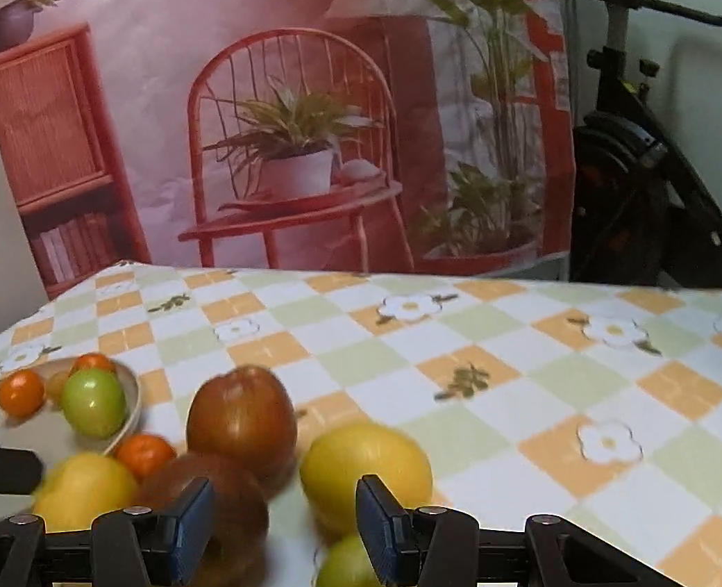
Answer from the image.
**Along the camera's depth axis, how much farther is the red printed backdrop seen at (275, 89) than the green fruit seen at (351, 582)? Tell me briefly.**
Estimated 0.742 m.

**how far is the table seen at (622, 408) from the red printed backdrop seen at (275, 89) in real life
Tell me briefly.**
Looks like 0.822 m.

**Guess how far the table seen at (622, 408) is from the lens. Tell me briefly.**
0.295 m, roughly.

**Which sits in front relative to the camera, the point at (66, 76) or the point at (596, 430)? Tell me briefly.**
I'd say the point at (596, 430).

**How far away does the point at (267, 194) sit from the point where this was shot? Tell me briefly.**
Around 0.968 m.

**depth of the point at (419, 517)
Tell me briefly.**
About 0.099 m.

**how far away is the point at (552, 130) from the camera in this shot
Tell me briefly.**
Around 1.178 m.

